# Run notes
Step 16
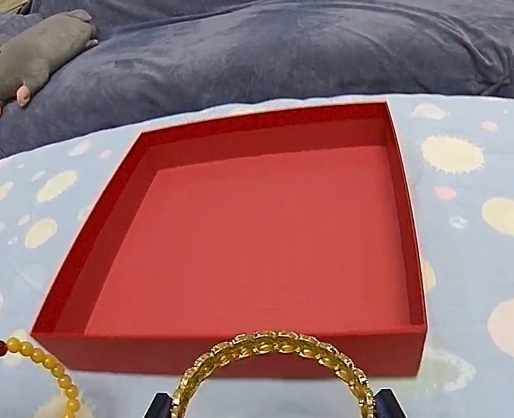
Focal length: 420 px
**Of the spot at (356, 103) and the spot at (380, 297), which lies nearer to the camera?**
Should be the spot at (380, 297).

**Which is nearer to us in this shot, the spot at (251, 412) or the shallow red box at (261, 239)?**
The spot at (251, 412) is closer.

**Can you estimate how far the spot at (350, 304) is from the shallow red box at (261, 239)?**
Straight line: 0.094 m.

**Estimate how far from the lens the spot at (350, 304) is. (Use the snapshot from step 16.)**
I'd estimate 0.257 m.

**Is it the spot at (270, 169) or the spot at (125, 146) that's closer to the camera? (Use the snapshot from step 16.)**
Closer: the spot at (270, 169)

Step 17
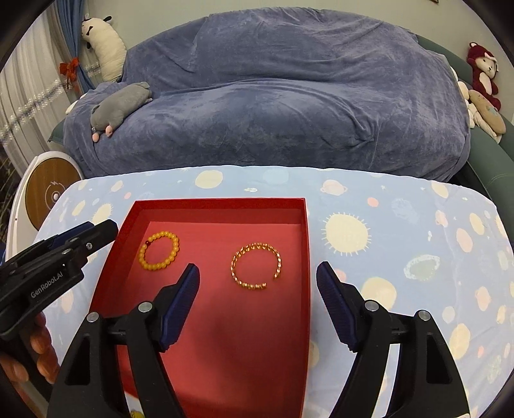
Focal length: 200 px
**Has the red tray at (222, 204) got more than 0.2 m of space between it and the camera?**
Yes

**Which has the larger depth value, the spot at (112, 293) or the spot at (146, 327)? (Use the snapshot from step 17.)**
The spot at (112, 293) is the more distant one.

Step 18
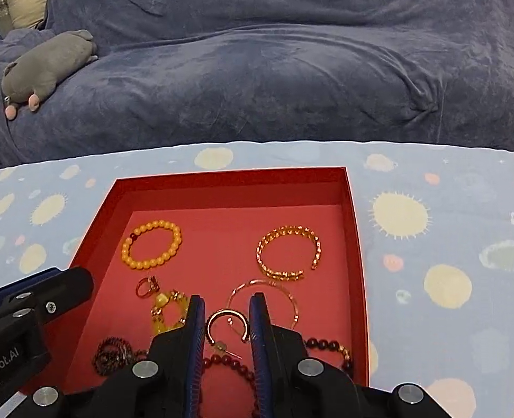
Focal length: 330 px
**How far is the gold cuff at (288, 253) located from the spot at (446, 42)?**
~0.915 m

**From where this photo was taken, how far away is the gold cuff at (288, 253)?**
Looks like 0.297 m.

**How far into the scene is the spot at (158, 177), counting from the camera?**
About 0.330 m from the camera.

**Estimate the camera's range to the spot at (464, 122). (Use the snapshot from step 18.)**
Its depth is about 0.728 m.

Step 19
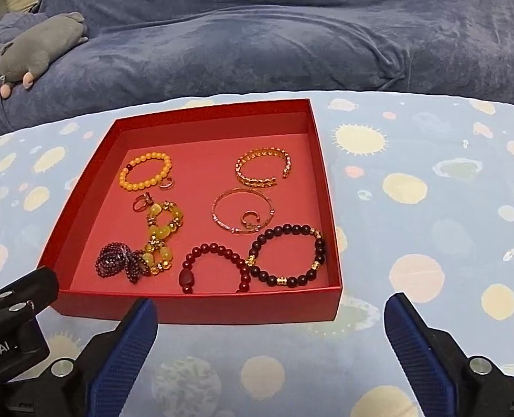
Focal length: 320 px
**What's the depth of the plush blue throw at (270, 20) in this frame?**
0.878 m from the camera.

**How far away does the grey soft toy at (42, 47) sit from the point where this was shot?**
The depth is 0.891 m.

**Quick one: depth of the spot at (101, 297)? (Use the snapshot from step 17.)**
Close to 0.177 m.

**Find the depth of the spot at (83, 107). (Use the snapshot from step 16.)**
I'd say 0.993 m.

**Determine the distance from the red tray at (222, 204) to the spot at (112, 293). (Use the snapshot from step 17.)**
approx 0.193 m

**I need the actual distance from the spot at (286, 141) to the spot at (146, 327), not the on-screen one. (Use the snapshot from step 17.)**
approx 0.727 m

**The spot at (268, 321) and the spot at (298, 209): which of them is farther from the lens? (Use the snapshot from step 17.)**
The spot at (298, 209) is the more distant one.

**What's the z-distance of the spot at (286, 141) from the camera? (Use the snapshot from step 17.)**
Somewhere near 0.697 m.

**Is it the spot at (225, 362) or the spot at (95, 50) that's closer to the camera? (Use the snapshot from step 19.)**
The spot at (225, 362) is closer.

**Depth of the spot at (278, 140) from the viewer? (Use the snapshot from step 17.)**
I'd say 0.695 m.

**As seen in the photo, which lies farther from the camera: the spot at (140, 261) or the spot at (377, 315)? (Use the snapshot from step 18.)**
The spot at (140, 261).

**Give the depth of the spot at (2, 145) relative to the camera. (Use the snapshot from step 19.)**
0.512 m, roughly.

